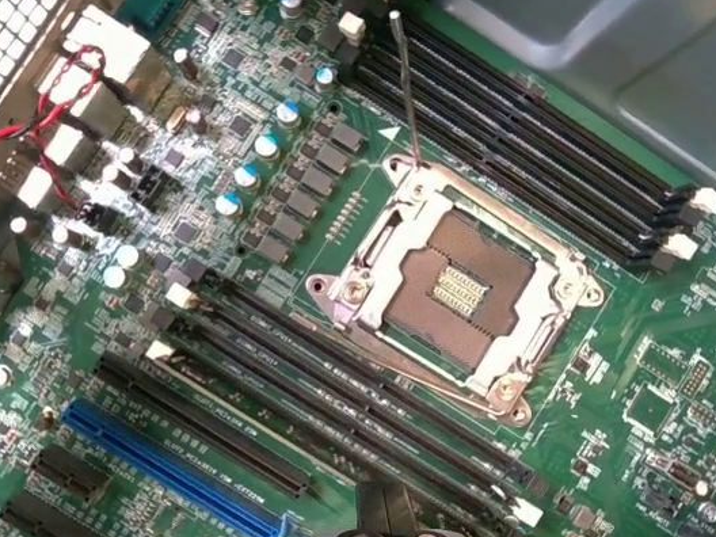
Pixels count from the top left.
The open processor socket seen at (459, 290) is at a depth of 21.4 centimetres.
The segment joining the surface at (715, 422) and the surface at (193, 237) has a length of 22.5 centimetres.
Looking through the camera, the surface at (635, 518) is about 21.3 centimetres away.
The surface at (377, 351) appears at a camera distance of 20.8 centimetres.
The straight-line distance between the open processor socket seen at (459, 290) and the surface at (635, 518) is 11.8 centimetres.
